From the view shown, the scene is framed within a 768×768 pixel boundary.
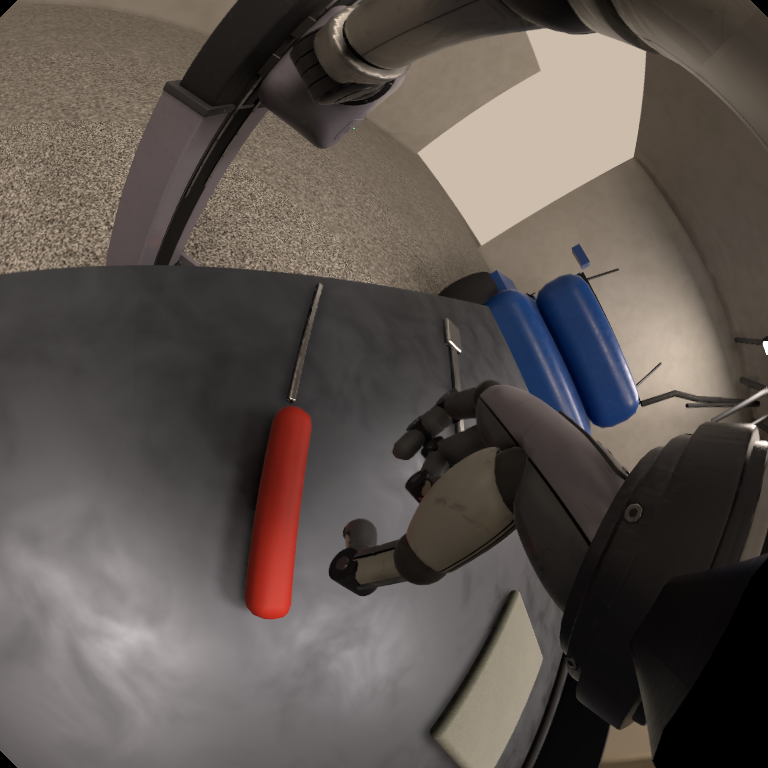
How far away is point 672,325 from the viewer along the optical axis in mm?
3972

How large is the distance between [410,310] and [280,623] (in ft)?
1.222

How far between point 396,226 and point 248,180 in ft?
5.712

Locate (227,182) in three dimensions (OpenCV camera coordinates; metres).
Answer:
(-0.900, -1.159, 1.433)

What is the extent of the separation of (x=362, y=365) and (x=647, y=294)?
20.645 ft

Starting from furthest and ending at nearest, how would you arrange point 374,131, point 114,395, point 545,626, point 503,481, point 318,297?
point 374,131
point 545,626
point 318,297
point 114,395
point 503,481

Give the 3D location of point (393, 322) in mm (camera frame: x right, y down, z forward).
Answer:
(11, -72, 368)

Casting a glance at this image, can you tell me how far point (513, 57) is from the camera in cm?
380.8

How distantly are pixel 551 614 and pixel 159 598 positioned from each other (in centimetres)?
57.2

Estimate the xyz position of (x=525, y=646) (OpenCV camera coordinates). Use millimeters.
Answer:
(179, 331, 280)

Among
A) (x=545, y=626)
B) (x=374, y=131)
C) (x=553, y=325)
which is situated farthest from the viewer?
(x=374, y=131)

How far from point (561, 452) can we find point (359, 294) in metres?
0.304

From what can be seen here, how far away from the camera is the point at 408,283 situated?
2.570 m

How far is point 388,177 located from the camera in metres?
3.680

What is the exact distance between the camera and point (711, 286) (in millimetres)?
3337

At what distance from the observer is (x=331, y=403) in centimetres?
24.7

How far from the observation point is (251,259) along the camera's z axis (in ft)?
4.527

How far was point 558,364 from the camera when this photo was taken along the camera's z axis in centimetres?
216.5

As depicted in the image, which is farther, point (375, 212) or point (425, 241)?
point (425, 241)

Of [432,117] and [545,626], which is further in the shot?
[432,117]

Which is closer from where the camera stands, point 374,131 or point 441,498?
point 441,498

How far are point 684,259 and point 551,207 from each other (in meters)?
2.764

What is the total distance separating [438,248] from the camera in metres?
3.730
